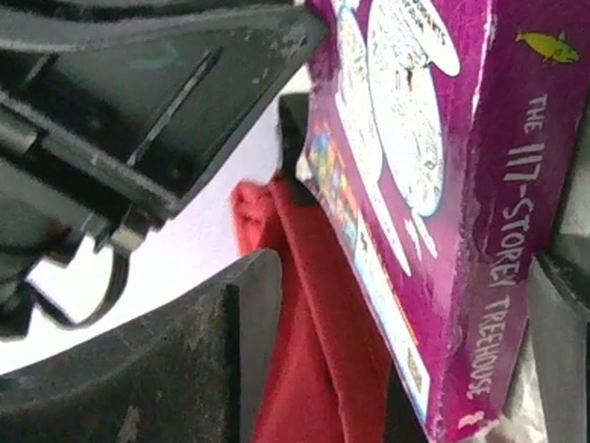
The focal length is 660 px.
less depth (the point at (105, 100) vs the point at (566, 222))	The point at (566, 222).
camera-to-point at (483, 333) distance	6 in.
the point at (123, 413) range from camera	3 in.
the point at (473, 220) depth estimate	5 in.
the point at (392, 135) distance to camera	6 in.
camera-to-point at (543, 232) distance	5 in.
